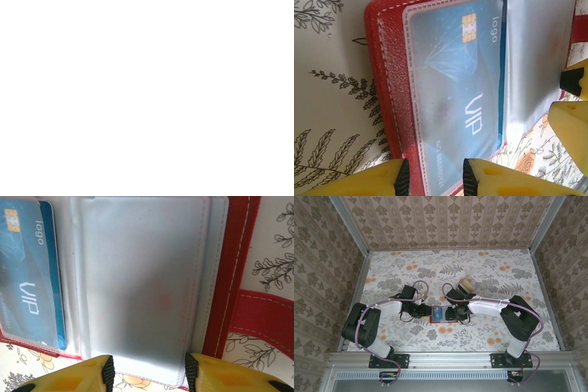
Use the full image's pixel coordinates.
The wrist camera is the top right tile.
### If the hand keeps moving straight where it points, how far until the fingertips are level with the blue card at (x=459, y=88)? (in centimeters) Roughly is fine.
Roughly 3 cm.

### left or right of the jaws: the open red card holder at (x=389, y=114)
Left, judging by the image.

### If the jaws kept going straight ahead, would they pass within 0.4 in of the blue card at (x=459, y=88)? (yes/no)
no

